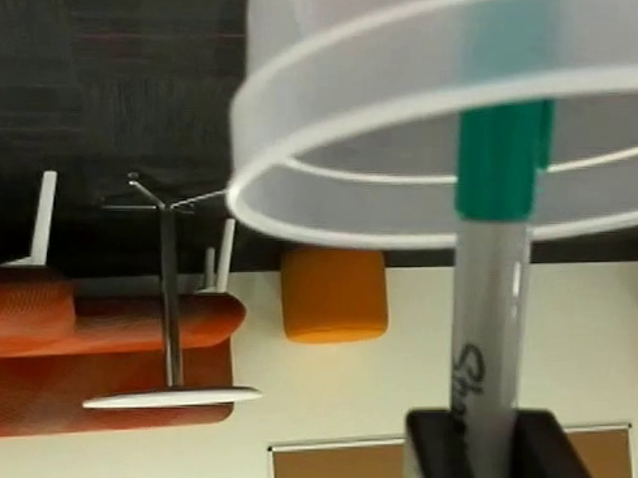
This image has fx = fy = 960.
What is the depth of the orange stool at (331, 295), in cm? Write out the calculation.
Physical size ≈ 46.0 cm
Edges: (283, 295), (386, 295)
Size in the image = 386 - 283 = 103 px
Depth = focal length · physical size / size in the image = 960 · 46.0 / 103 = 428.7 cm
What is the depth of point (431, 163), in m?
0.195
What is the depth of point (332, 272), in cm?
421.6
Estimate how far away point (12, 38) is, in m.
2.049
